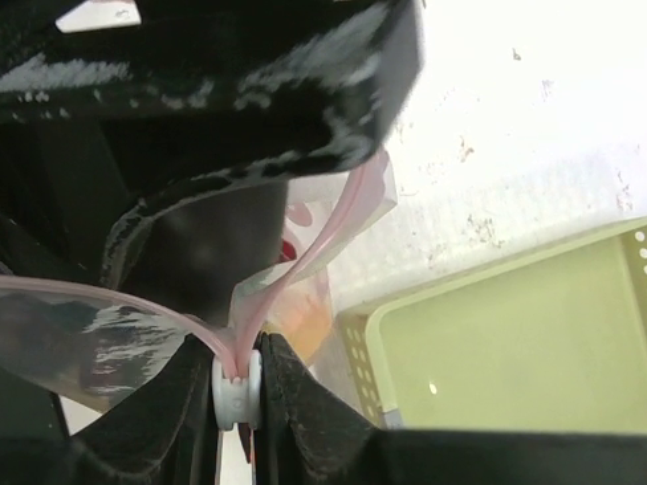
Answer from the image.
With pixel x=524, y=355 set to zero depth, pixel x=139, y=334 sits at -37 cm.
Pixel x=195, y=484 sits 9 cm from the camera.
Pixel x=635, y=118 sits 55 cm from the camera.
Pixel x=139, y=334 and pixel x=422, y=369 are 37 cm apart.
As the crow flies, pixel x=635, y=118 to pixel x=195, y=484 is 56 cm.
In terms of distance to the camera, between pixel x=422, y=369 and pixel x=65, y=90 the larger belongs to pixel x=422, y=369.
